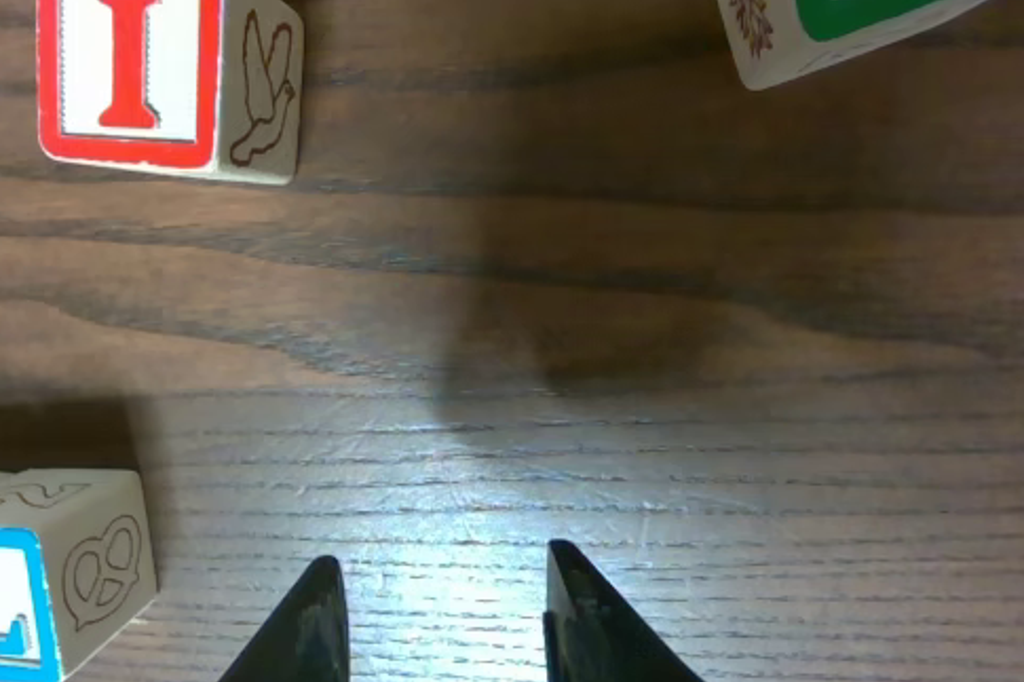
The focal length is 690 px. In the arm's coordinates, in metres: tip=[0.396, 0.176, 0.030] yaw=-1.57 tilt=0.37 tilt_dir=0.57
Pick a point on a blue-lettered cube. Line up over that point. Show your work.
Blue-lettered cube: pixel (26, 554)
Going straight down, the gripper lands at: (465, 517)
Error right in the image ≈ -0.072 m
Error up in the image ≈ -0.002 m
Image right, in the arm's axes = (cos(yaw), sin(yaw)) = (cos(-1.57), sin(-1.57)) = (0.001, -1.000)
Image up, in the arm's axes = (-sin(yaw), cos(yaw)) = (1.000, 0.001)
Move = error right × image right + error up × image up = -0.072 × (0.001, -1.000) + (-0.002) × (1.000, 0.001) = (-0.002, 0.072) m
Goal = tip + move = (0.396, 0.176) + (-0.002, 0.072) = (0.394, 0.248) m
Length of the move = √((-0.002)² + 0.072²) = 0.072 m
Already lined up (within 0.02 m)? 0.072 ≥ 0.02, so no
